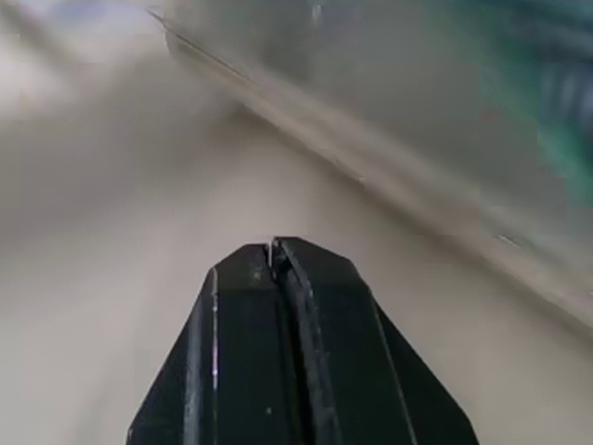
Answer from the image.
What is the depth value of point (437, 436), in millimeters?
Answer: 63 mm
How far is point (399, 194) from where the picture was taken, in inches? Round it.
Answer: 9 in
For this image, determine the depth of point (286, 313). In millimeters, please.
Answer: 76 mm
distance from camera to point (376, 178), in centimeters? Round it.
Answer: 24 cm
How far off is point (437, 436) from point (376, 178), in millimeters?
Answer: 179 mm
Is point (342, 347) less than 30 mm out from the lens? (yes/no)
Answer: no
